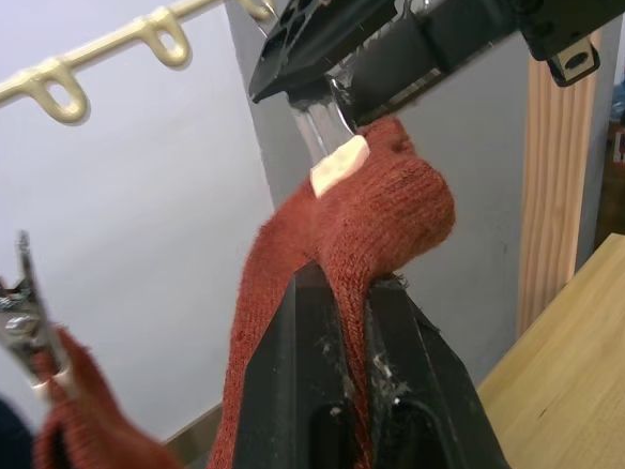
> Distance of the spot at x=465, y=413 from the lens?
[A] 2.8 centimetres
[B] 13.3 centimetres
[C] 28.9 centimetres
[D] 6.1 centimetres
D
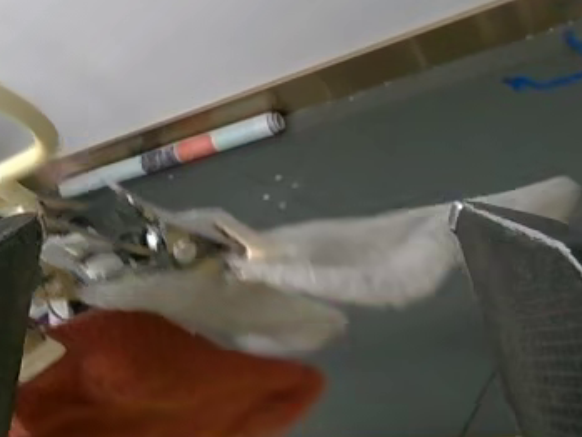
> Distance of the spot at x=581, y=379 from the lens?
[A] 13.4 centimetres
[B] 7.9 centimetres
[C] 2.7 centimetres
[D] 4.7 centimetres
B
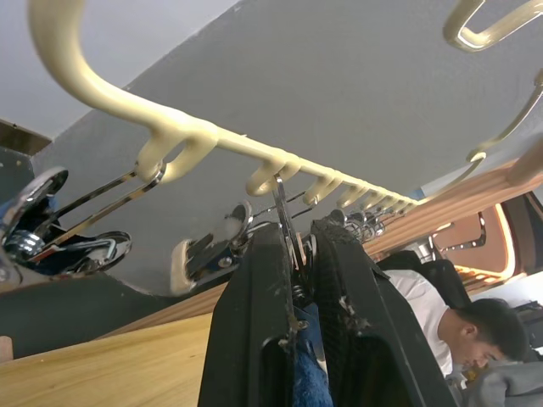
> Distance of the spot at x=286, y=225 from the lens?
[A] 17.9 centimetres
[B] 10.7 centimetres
B
